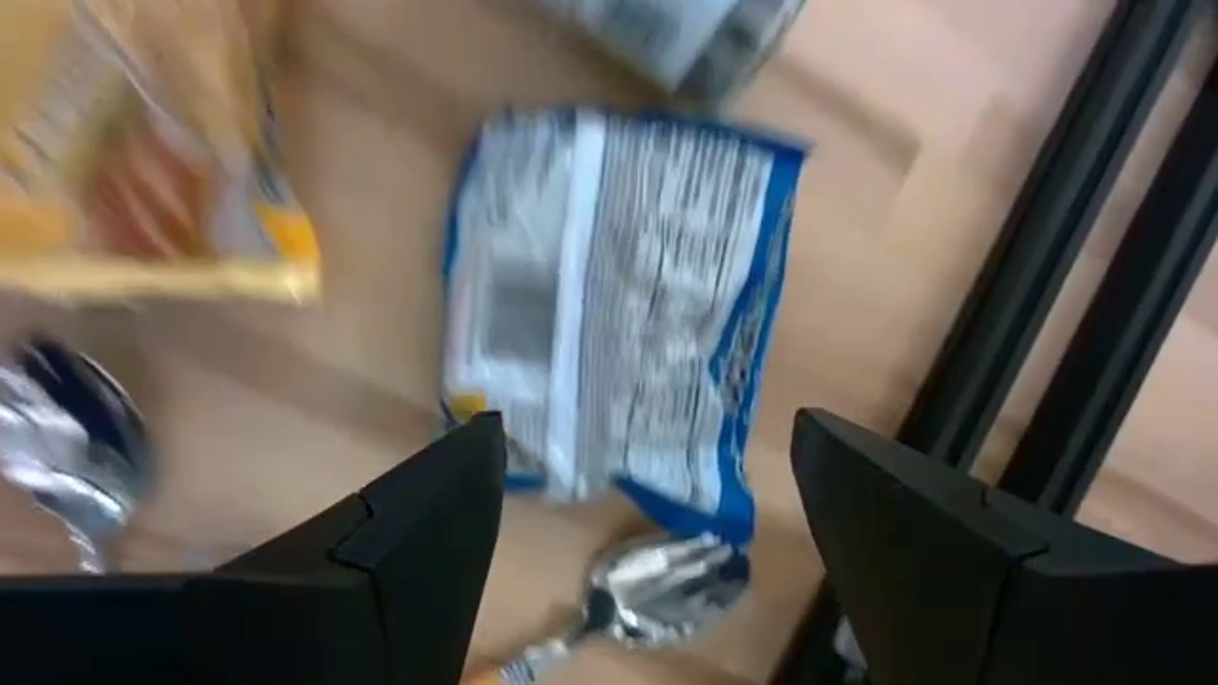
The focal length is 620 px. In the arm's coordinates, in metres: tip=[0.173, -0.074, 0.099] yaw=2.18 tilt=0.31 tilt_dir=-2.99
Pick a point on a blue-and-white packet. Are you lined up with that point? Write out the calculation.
Blue-and-white packet: pixel (609, 295)
Going straight down, the gripper lands at: (600, 378)
Gap right in the picture ≈ 0.003 m
Gap up in the picture ≈ 0.025 m
Picture right, in the arm's axes = (cos(yaw), sin(yaw)) = (cos(2.18), sin(2.18)) = (-0.572, 0.820)
Picture up, in the arm's axes = (-sin(yaw), cos(yaw)) = (-0.820, -0.572)
Move = gap right * picture right + gap up * picture up = 0.003 * (-0.572, 0.820) + 0.025 * (-0.820, -0.572) = (-0.022, -0.012) m
Target = tip + move = (0.173, -0.074) + (-0.022, -0.012) = (0.151, -0.086) m
Distance to move = sqrt((-0.022)^2 + (-0.012)^2) = 0.025 m
Lined up (within 0.02 m)? 0.025 >= 0.02, so no
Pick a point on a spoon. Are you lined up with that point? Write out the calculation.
Spoon: pixel (655, 583)
Going straight down, the gripper lands at: (600, 378)
Gap right in the picture ≈ 0.022 m
Gap up in the picture ≈ -0.078 m
Picture right, in the arm's axes = (cos(yaw), sin(yaw)) = (cos(2.18), sin(2.18)) = (-0.572, 0.820)
Picture up, in the arm's axes = (-sin(yaw), cos(yaw)) = (-0.820, -0.572)
Move = gap right * picture right + gap up * picture up = 0.022 * (-0.572, 0.820) + (-0.078) * (-0.820, -0.572) = (0.051, 0.063) m
Target = tip + move = (0.173, -0.074) + (0.051, 0.063) = (0.224, -0.011) m
Distance to move = sqrt(0.051^2 + 0.063^2) = 0.081 m
Lined up (within 0.02 m)? 0.081 >= 0.02, so no
